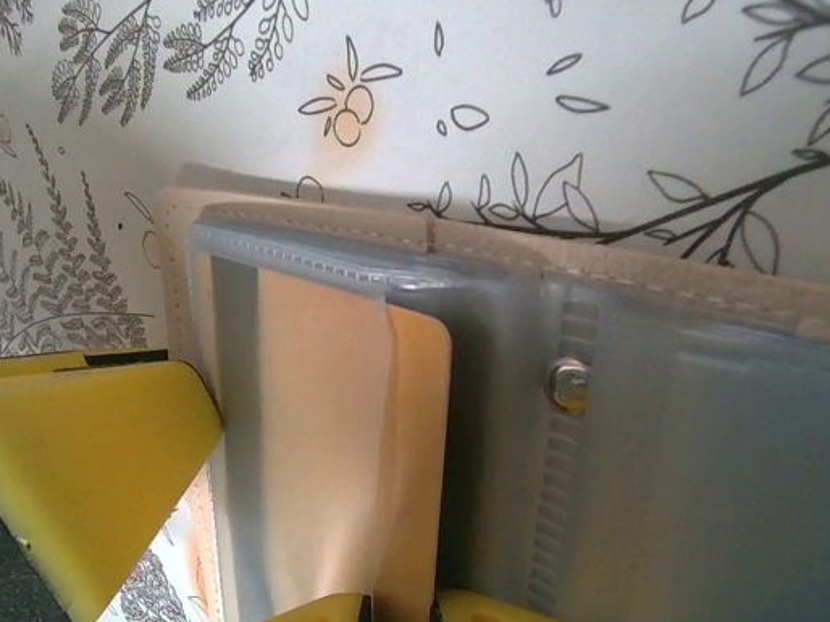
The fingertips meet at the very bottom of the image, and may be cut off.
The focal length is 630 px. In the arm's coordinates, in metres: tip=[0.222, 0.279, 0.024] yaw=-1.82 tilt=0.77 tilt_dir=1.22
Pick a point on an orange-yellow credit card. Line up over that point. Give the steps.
Orange-yellow credit card: at (409, 459)
Where the gripper would land: (398, 619)
Offset right in the image ≈ 0.003 m
Offset up in the image ≈ 0.028 m
Image right, in the arm's axes = (cos(yaw), sin(yaw)) = (cos(-1.82), sin(-1.82)) = (-0.247, -0.969)
Image up, in the arm's axes = (-sin(yaw), cos(yaw)) = (0.969, -0.247)
Move = offset right × image right + offset up × image up = 0.003 × (-0.247, -0.969) + 0.028 × (0.969, -0.247) = (0.026, -0.010) m
Goal = tip + move = (0.222, 0.279) + (0.026, -0.010) = (0.248, 0.269) m
Length of the move = √(0.026² + (-0.010)²) = 0.028 m
Already lined up (within 0.02 m)? 0.028 ≥ 0.02, so no
